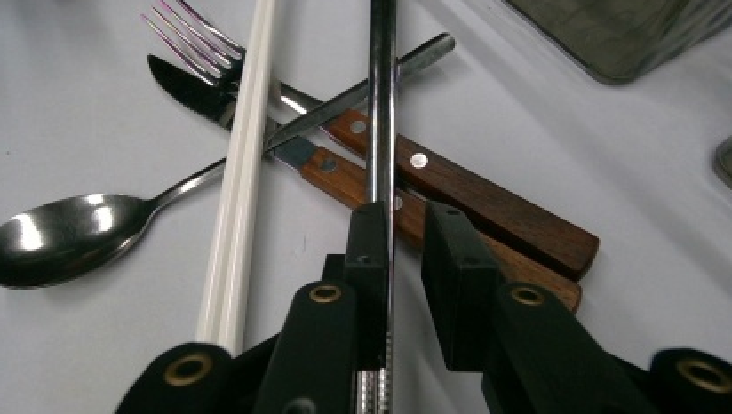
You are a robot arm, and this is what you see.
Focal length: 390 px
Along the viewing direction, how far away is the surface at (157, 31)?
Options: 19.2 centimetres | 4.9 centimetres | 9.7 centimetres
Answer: 19.2 centimetres
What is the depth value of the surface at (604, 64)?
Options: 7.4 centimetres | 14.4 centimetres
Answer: 14.4 centimetres
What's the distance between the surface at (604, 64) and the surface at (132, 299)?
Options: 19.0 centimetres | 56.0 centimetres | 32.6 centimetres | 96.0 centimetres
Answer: 19.0 centimetres
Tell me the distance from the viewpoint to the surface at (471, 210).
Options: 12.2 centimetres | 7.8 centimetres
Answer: 12.2 centimetres
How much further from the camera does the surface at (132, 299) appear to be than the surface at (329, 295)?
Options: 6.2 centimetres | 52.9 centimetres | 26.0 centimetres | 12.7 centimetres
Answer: 6.2 centimetres
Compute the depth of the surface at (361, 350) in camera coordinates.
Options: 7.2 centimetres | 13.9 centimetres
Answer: 7.2 centimetres
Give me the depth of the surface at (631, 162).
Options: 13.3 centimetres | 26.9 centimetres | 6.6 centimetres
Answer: 13.3 centimetres
